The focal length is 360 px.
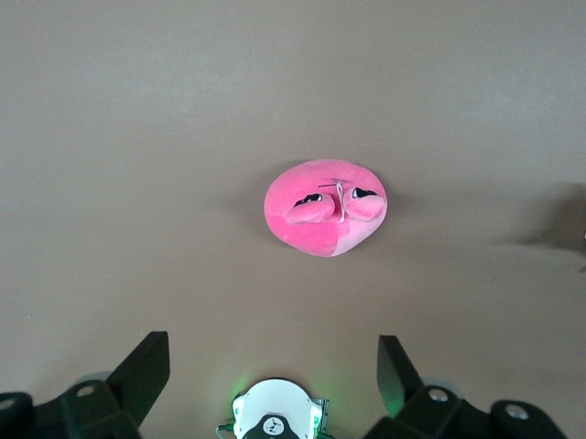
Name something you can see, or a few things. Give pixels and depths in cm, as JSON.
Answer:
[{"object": "pink toy", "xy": [327, 208], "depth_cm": 43.8}]

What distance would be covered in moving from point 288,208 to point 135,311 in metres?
0.416

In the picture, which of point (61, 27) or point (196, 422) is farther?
point (196, 422)

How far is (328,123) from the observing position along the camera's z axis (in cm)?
59.5

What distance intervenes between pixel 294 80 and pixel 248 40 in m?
0.097

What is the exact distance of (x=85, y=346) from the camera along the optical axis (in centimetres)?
73.1

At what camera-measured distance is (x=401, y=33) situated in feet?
1.819

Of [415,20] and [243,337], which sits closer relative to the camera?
[415,20]

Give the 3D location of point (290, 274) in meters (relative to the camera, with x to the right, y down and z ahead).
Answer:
(-0.009, 0.096, 0.665)

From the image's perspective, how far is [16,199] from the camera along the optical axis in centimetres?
66.1

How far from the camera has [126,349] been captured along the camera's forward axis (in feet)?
2.383

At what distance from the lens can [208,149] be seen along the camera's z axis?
61.7 cm

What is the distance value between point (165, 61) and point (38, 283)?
1.642 feet

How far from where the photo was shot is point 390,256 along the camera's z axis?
644mm

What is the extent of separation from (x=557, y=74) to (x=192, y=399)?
89.6cm

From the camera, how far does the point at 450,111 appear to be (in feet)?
1.896

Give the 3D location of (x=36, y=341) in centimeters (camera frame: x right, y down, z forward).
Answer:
(-54.2, 24.8, 73.5)
